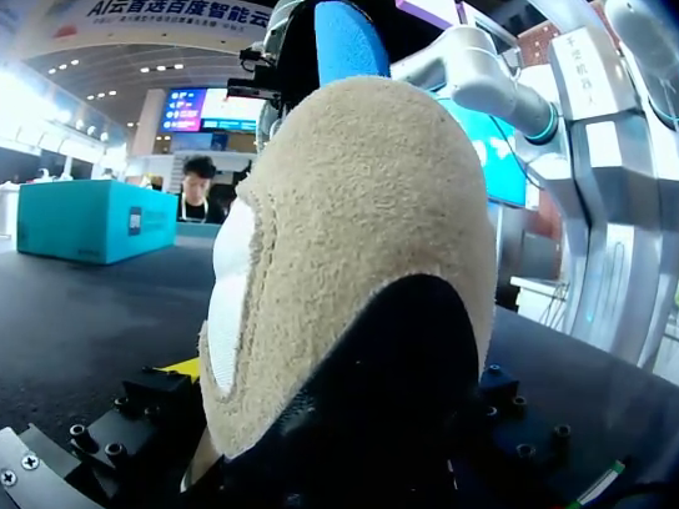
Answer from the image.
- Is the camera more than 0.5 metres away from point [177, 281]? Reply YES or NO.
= NO
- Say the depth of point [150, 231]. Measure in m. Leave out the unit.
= 0.47
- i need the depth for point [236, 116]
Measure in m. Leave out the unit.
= 4.93
